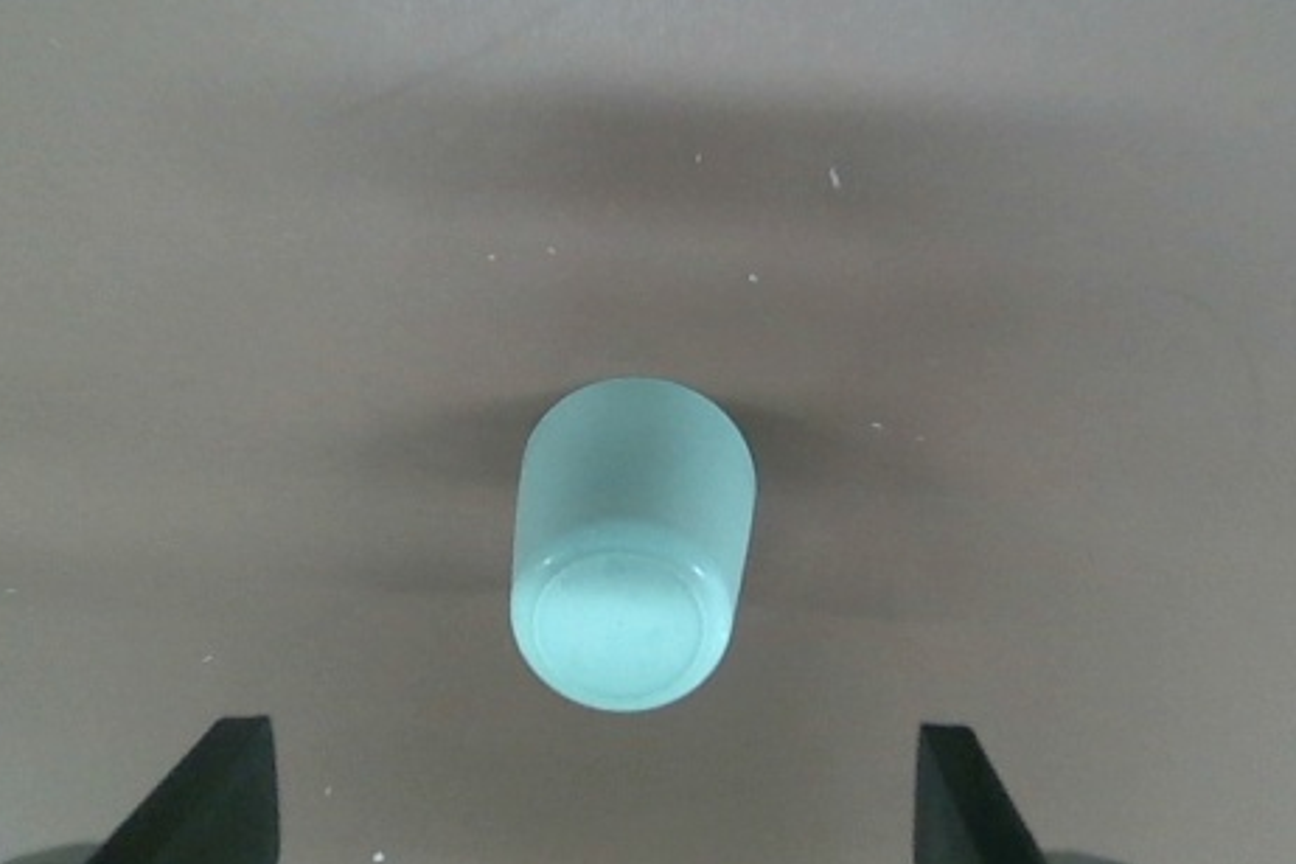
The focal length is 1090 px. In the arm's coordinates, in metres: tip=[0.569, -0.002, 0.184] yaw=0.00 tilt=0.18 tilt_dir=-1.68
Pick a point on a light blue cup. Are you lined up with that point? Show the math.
Light blue cup: at (638, 469)
Going straight down, the gripper lands at: (651, 373)
Error right in the picture ≈ -0.002 m
Error up in the picture ≈ -0.011 m
Picture right, in the arm's axes = (cos(yaw), sin(yaw)) = (cos(0.00), sin(0.00)) = (1.000, 0.000)
Picture up, in the arm's axes = (-sin(yaw), cos(yaw)) = (0.000, 1.000)
Move = error right × picture right + error up × picture up = -0.002 × (1.000, 0.000) + (-0.011) × (0.000, 1.000) = (-0.002, -0.011) m
New position = tip + move = (0.569, -0.002) + (-0.002, -0.011) = (0.567, -0.013) m
Length of the move = √((-0.002)² + (-0.011)²) = 0.011 m
Lined up (within 0.02 m)? 0.011 < 0.02, so yes
